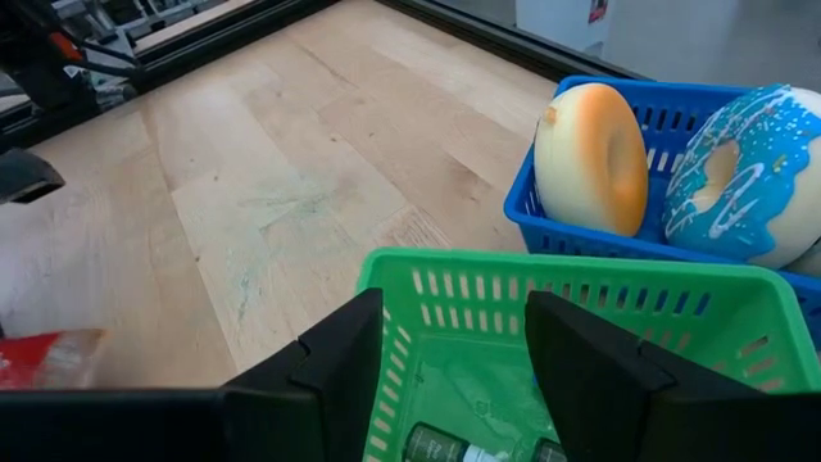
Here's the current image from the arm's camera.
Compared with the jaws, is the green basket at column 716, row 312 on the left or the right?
right
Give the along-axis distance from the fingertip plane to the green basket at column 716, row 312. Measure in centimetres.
3.8 cm
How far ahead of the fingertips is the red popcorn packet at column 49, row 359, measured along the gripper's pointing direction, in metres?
0.091 m
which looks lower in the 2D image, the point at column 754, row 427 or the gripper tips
the point at column 754, row 427
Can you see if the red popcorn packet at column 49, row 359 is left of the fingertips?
yes
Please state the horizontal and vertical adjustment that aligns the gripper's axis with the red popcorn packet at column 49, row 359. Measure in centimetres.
left: 21.1 cm, down: 8.8 cm
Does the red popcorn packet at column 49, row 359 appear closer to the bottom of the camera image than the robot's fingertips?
yes
